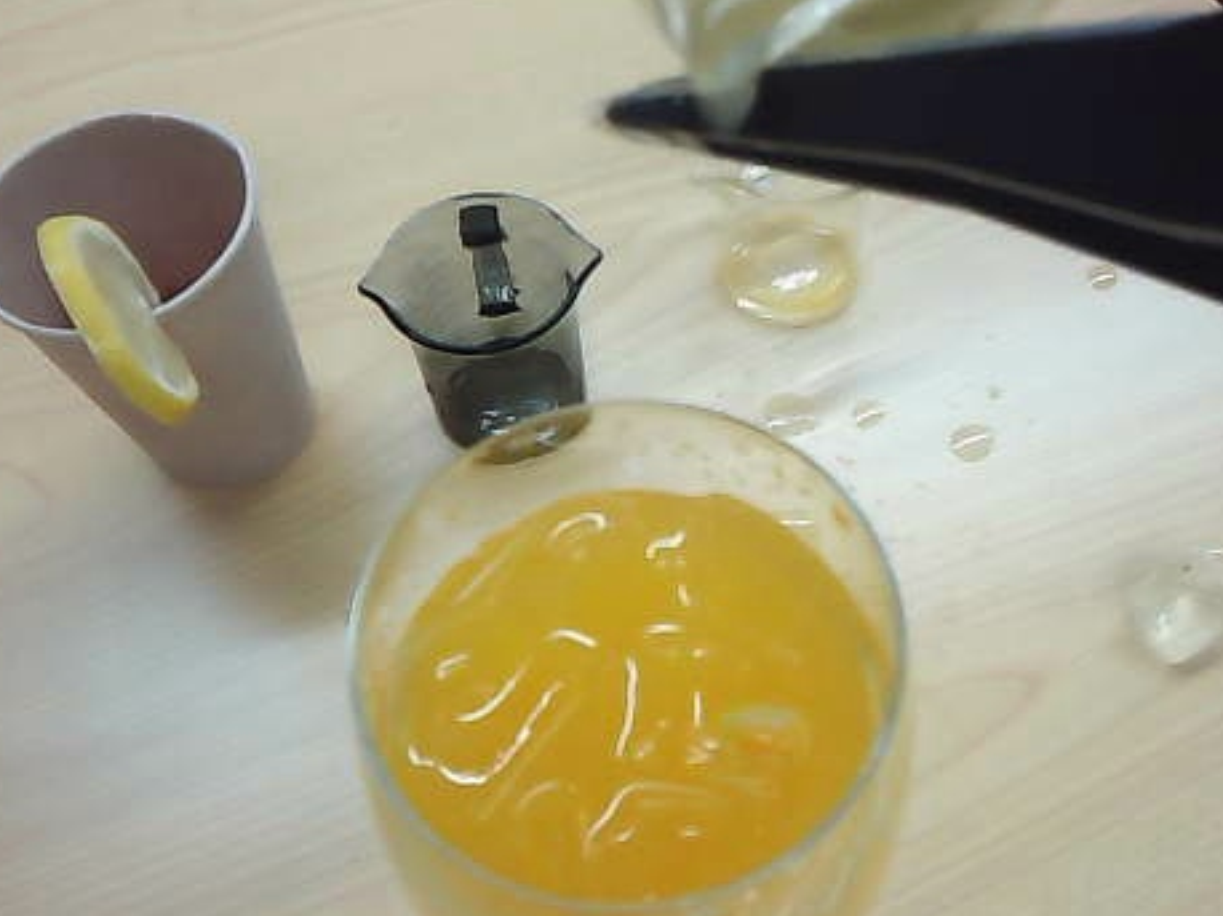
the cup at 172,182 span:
10.3 centimetres
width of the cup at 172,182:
6.3 centimetres
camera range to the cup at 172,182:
34.5 centimetres
